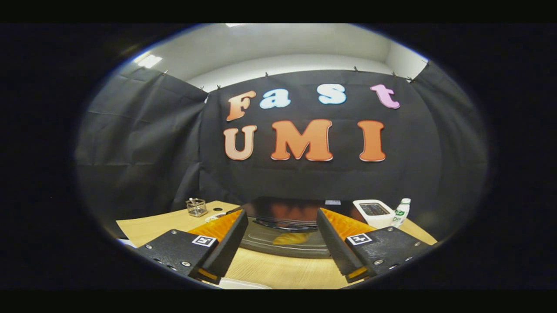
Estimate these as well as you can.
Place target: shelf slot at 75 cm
### Depth reading at the spot at pixel <345, 124>?
737 millimetres

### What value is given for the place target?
The place target is at 75 cm.

### In this picture, how far from the camera is the point at <284, 226>?
286 millimetres

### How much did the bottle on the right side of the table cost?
Can't tell from the photo.

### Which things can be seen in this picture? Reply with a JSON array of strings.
["gripper jaws", "table", "black curtain", "large letters", "bottle", "white device", "small clear container"]

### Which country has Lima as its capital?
Peru

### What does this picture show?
A fisheye view of a two-jawed gripper over a wooden table, with big colorful letters on a black curtain behind it.

### From the camera, how far is the spot at pixel <272, 80>?
893 millimetres

